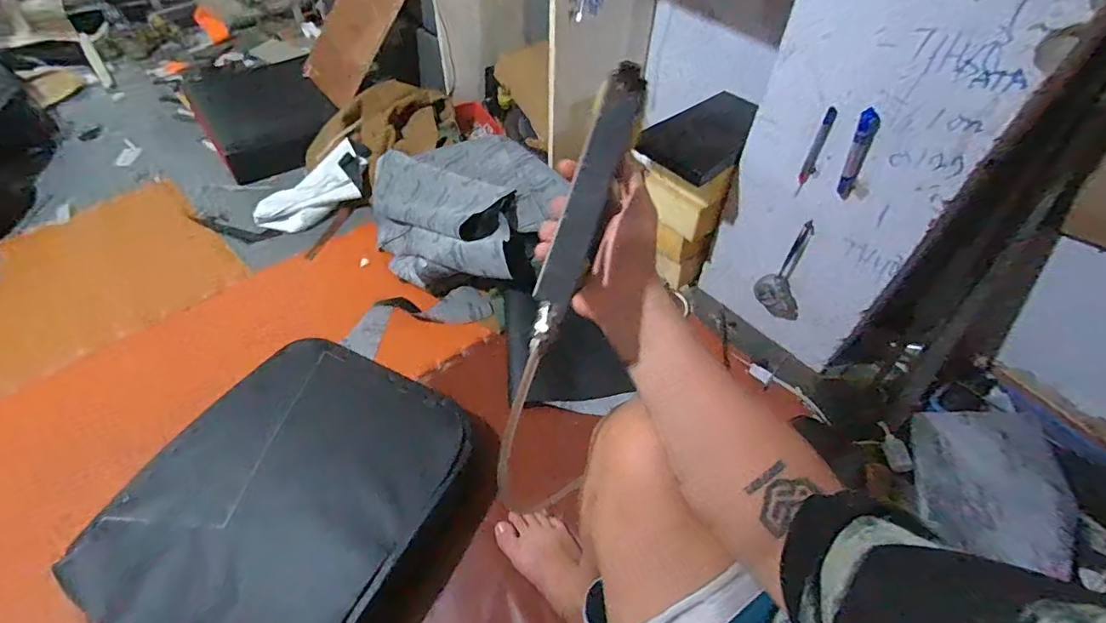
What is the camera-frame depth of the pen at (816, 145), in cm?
83.6
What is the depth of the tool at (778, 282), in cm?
96.5
